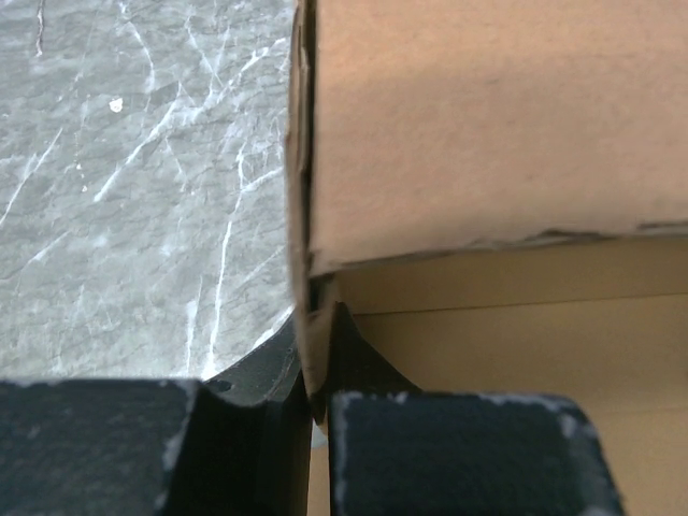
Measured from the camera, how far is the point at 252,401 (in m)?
0.065

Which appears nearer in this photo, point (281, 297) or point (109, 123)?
point (281, 297)

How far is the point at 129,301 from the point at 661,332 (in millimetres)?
288

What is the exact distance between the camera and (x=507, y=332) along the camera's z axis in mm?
224

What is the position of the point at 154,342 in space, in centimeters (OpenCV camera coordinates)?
(-9.7, 4.2, 21.5)

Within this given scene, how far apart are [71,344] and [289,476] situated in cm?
17.6

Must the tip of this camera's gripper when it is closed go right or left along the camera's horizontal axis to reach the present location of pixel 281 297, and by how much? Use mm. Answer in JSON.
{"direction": "left", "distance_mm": 27}

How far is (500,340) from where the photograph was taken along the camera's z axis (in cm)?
22.3

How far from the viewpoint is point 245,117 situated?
269 millimetres

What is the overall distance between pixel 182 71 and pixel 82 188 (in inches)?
4.01

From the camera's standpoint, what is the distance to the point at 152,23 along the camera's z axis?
0.953ft

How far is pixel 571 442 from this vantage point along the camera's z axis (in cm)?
3.1

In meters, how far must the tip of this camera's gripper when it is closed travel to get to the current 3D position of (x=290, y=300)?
0.087

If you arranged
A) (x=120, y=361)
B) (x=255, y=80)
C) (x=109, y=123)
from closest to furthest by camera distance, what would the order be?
(x=120, y=361) → (x=109, y=123) → (x=255, y=80)

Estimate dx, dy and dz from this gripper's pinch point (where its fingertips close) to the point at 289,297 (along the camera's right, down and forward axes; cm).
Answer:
(-2.3, 0.2, 8.0)

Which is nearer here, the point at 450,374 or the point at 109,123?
the point at 450,374

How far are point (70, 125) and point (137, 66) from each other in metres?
0.059

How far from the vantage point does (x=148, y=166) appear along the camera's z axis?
0.250 m

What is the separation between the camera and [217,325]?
22.1 centimetres

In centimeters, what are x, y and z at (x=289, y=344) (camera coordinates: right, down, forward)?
(-1.3, 2.0, 10.2)

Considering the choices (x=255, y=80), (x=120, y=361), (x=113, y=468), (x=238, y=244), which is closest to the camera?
(x=113, y=468)

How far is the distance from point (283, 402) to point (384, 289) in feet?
0.449

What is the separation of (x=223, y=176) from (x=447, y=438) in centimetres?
24.3

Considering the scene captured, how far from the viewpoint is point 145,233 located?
235 millimetres

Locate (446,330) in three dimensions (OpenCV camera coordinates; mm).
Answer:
(55, 37, 224)

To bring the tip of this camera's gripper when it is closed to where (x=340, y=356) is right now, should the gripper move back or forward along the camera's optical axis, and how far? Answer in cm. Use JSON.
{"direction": "back", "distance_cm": 5.5}

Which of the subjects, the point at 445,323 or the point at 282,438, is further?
the point at 445,323
